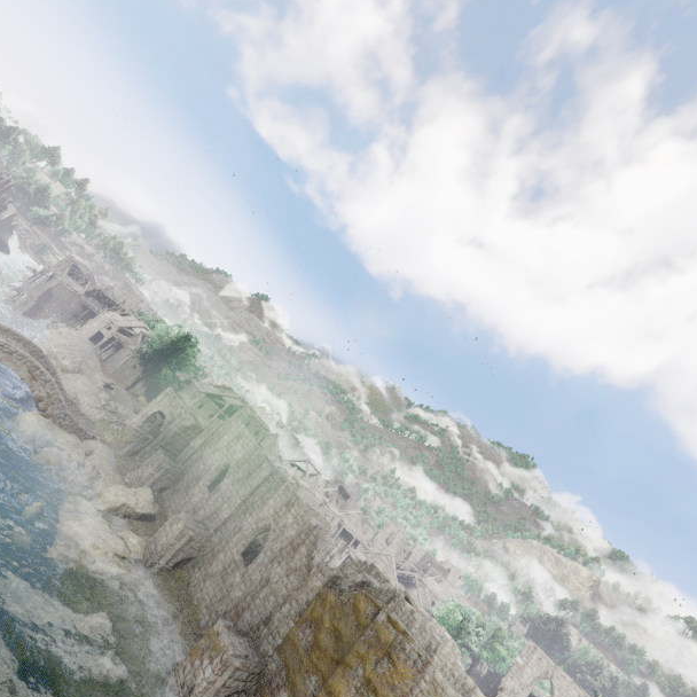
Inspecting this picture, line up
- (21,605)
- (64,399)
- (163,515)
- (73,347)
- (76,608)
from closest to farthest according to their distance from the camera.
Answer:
1. (21,605)
2. (76,608)
3. (163,515)
4. (64,399)
5. (73,347)

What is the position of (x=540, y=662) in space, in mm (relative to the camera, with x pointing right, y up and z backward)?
(19632, -32261, -38269)

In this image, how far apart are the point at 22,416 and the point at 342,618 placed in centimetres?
3023

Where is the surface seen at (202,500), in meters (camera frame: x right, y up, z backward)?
(-12.70, -13.16, -31.49)

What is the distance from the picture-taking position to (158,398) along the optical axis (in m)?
43.1

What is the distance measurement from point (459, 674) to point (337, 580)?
1091cm

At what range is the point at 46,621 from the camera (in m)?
17.8

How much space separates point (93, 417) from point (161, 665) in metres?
28.0

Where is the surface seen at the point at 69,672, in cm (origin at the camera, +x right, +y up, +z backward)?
(-1282, -1485, -1660)

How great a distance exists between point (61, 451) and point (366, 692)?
28777 mm

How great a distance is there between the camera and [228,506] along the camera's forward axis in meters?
29.3

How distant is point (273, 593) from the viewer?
2343 cm

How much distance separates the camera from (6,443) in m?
27.2

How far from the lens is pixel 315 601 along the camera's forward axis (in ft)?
71.8

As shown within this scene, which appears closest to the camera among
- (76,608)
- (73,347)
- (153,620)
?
(76,608)

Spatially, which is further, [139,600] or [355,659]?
[139,600]

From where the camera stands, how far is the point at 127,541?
2602 cm

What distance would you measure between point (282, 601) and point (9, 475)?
20.4 meters

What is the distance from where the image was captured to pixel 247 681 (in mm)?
20163

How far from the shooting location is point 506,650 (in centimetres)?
4807

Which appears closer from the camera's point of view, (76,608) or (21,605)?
(21,605)

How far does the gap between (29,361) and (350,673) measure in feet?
107
